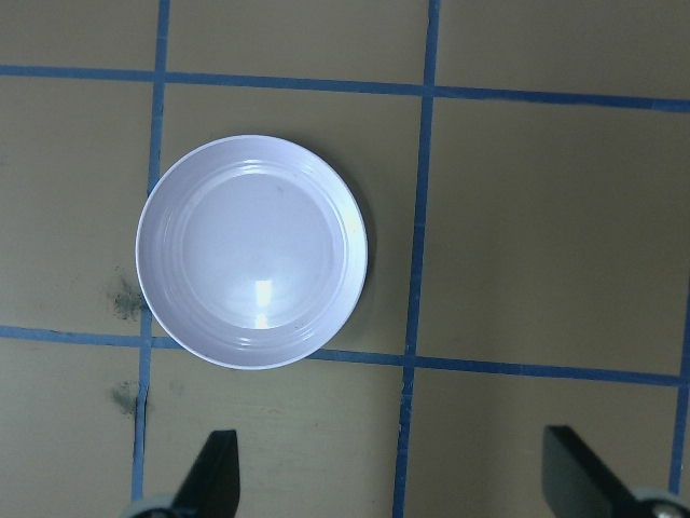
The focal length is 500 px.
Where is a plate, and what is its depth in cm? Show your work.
Location: (252, 234)
Opposite edges: (251, 135), (251, 368)
Size in the image = 368 - 135 = 233 px
True size ≈ 20.0 cm
Distance from the camera = focal length · true size / size in the image = 500 · 20.0 / 233 = 42.9 cm
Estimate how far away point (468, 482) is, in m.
0.446
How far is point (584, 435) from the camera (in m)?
0.440
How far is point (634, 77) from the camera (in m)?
0.431
